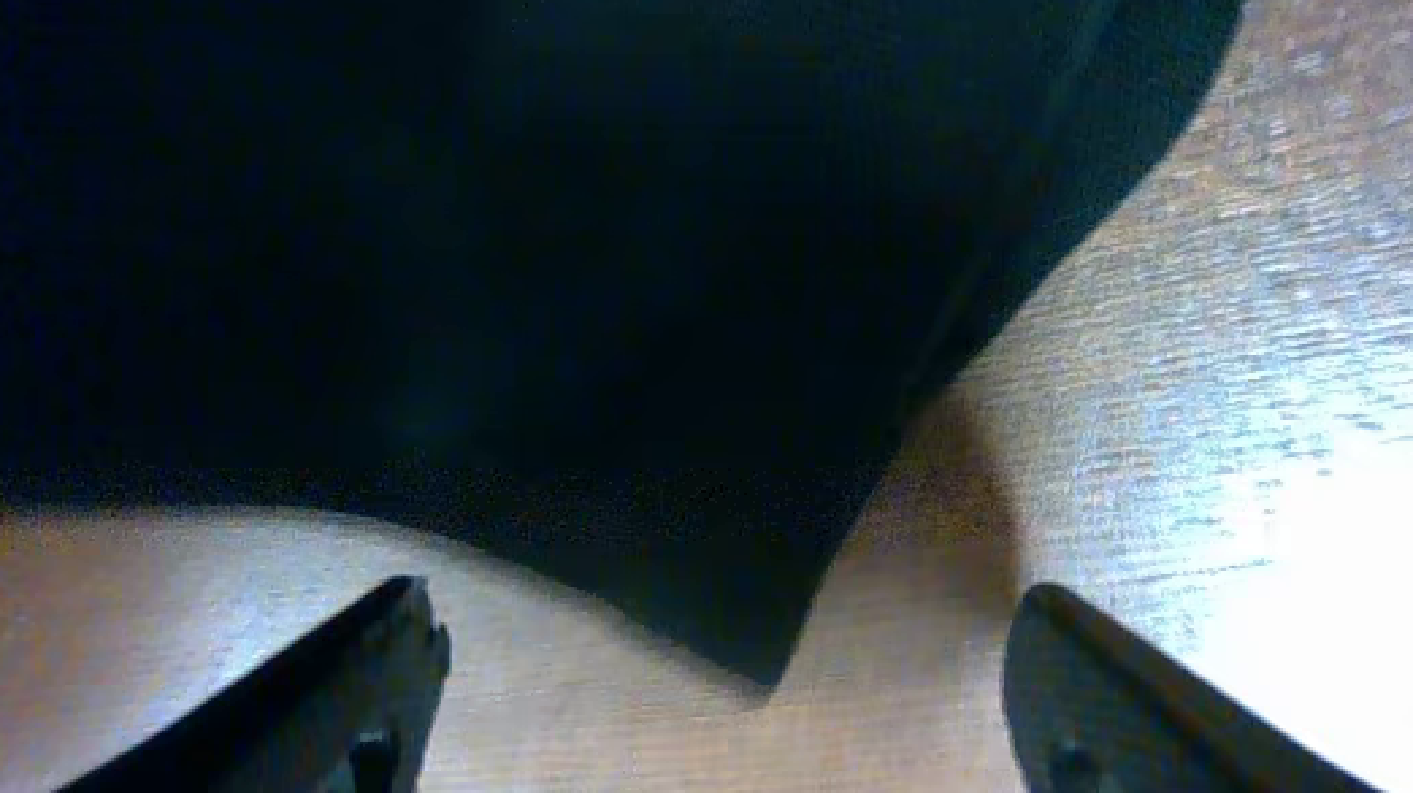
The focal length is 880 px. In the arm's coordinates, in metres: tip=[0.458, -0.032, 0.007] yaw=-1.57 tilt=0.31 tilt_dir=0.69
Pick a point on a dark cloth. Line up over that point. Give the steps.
Dark cloth: at (477, 169)
Spot straight below the gripper: (741, 568)
Error right in the image ≈ -0.030 m
Error up in the image ≈ 0.048 m
Image right, in the arm's axes = (cos(yaw), sin(yaw)) = (cos(-1.57), sin(-1.57)) = (0.001, -1.000)
Image up, in the arm's axes = (-sin(yaw), cos(yaw)) = (1.000, 0.001)
Move = error right * image right + error up * image up = -0.030 * (0.001, -1.000) + 0.048 * (1.000, 0.001) = (0.048, 0.030) m
Goal = tip + move = (0.458, -0.032) + (0.048, 0.030) = (0.506, -0.002) m
Length of the move = sqrt(0.048^2 + 0.030^2) = 0.057 m
Lined up before the move (within 0.02 m)? 0.057 >= 0.02, so no
